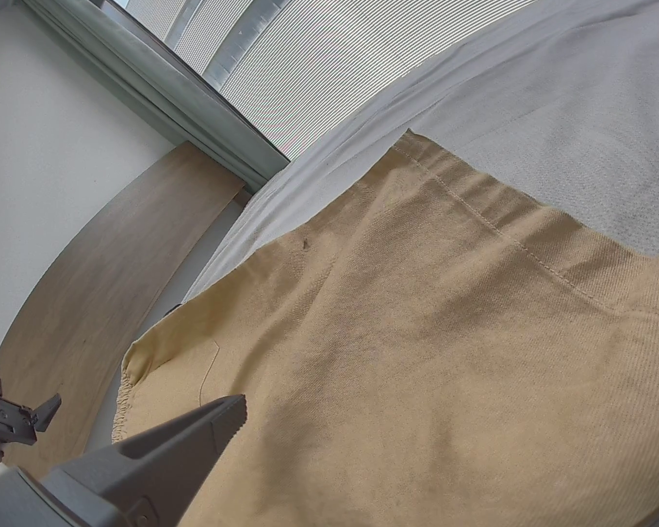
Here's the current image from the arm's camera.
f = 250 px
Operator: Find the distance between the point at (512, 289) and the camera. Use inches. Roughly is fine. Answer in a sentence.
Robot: The point at (512, 289) appears at a camera distance of 3 inches.
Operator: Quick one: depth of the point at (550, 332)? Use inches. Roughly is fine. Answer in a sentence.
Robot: In camera coordinates, the point at (550, 332) has a depth of 2 inches.
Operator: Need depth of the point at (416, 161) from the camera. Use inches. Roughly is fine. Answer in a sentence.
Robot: The point at (416, 161) has a depth from the camera of 7 inches.
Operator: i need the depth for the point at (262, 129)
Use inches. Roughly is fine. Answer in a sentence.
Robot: The photo places the point at (262, 129) at a depth of 46 inches.
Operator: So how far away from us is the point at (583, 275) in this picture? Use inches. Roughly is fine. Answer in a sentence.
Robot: The point at (583, 275) appears at a camera distance of 2 inches.
